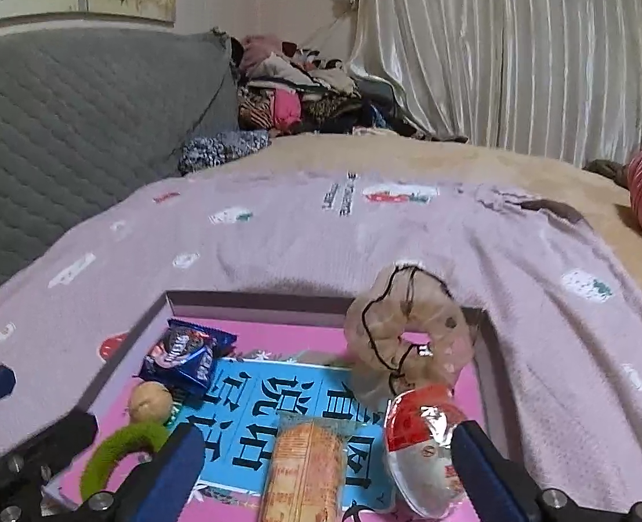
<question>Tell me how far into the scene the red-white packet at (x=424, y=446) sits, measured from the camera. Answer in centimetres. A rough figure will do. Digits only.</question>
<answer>15</answer>
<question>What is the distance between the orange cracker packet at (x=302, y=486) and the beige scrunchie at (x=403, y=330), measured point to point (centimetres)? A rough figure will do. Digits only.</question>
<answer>12</answer>
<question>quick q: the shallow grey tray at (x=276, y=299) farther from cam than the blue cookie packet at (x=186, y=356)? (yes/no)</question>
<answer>yes</answer>
